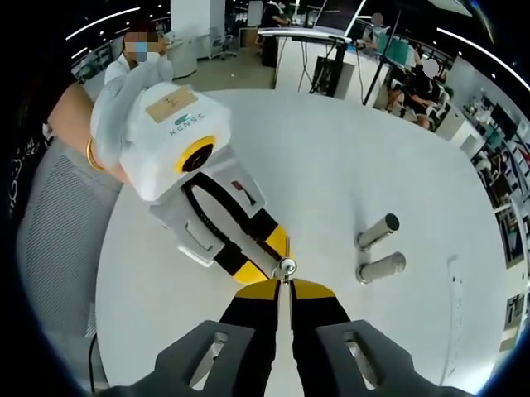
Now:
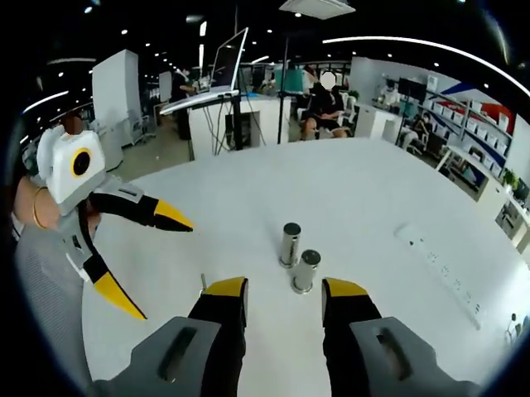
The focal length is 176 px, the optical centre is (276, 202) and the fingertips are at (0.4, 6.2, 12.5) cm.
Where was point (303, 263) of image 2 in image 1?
[389, 261]
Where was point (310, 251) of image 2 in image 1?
[399, 254]
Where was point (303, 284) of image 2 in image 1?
[370, 277]
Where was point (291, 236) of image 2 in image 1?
[388, 230]
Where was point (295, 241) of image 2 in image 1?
[388, 234]
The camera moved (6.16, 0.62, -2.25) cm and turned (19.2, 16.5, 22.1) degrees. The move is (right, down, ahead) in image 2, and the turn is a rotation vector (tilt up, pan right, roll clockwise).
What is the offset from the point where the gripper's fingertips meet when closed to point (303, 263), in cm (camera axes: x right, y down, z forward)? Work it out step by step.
In image 1: (389, 261)
Lens distortion: too large to triangulate
Depth by eye ≈ 16.0 cm
Right of the camera ≈ 2.6 cm
Down from the camera ≈ 5.8 cm
From the fingertips = (right, down, depth) - fingertips = (2.6, 5.8, 16.0) - (0.4, 6.2, 12.5) = (2.2, -0.4, 3.5) cm
Would closing now pinch that exact spot? no
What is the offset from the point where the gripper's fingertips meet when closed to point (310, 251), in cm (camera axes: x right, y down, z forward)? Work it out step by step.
In image 1: (399, 254)
Lens distortion: too large to triangulate
Depth by eye ≈ 16.4 cm
Right of the camera ≈ 3.3 cm
Down from the camera ≈ 4.8 cm
From the fingertips = (right, down, depth) - fingertips = (3.3, 4.8, 16.4) - (0.4, 6.2, 12.5) = (2.9, -1.4, 3.9) cm
Would closing now pinch that exact spot? no
